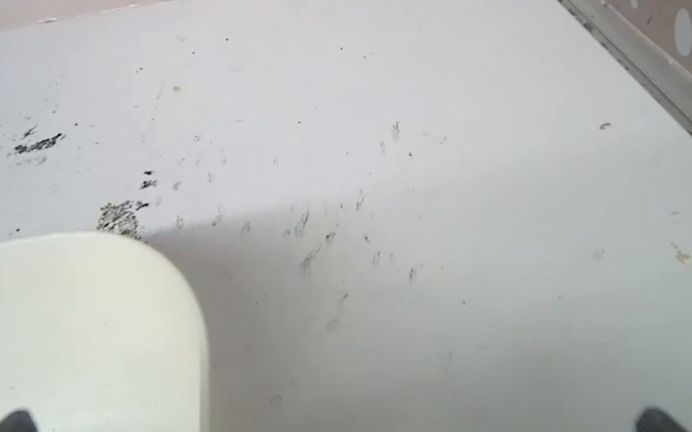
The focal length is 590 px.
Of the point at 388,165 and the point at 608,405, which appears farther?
the point at 388,165

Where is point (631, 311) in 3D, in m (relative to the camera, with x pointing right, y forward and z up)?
(0.107, 0.231, -0.031)

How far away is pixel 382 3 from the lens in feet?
1.30

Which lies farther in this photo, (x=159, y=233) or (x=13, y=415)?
(x=159, y=233)

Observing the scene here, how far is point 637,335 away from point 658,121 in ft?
0.40

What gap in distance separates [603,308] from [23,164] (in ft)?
0.96

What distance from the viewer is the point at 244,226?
0.27 metres

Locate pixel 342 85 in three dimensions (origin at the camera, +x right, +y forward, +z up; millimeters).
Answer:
(-2, 339, 73)

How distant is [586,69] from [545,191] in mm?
98

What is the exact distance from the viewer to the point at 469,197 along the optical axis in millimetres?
273

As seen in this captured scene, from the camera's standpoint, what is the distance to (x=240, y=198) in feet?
0.94

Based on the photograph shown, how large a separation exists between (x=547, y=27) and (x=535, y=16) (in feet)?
0.05

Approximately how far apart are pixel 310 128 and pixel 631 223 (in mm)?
160

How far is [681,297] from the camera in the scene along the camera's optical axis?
9.18 inches

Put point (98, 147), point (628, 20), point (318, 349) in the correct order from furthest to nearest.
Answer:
1. point (628, 20)
2. point (98, 147)
3. point (318, 349)

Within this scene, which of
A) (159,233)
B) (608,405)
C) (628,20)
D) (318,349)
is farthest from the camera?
(628,20)

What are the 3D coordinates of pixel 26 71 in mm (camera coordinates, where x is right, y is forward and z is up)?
(-214, 378, 91)

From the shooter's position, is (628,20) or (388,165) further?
(628,20)

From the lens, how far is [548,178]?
27.7cm

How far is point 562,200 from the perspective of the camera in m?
0.27

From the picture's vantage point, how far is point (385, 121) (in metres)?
0.32

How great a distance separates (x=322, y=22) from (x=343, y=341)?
230 millimetres

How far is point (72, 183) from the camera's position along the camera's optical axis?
1.000 ft
